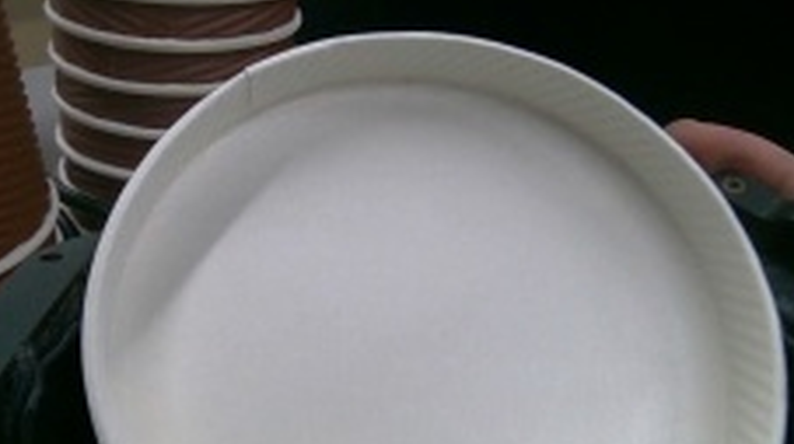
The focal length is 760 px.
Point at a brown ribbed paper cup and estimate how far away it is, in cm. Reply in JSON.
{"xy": [424, 375], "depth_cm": 9.2}
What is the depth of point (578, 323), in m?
0.094
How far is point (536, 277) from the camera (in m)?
0.098
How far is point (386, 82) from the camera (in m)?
0.111
